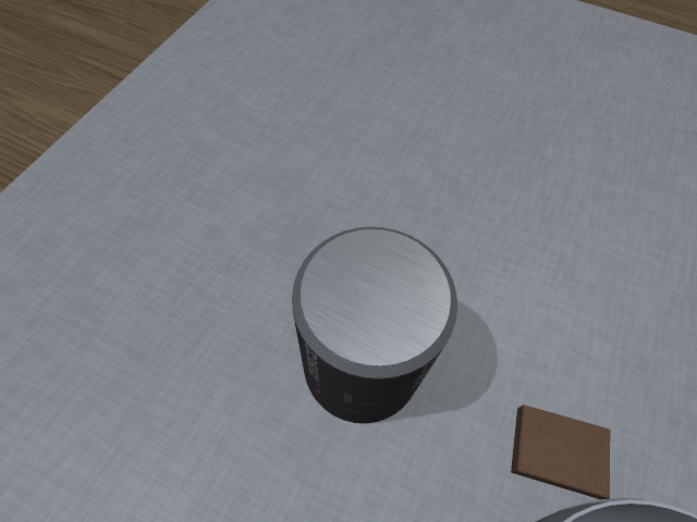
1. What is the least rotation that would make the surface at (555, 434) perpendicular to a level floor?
90 deg
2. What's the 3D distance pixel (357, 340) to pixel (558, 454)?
157 millimetres
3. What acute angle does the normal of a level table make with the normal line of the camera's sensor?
29 deg
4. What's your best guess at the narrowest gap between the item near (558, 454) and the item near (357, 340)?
63 millimetres
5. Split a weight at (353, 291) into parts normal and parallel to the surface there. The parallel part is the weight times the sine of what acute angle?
0 deg
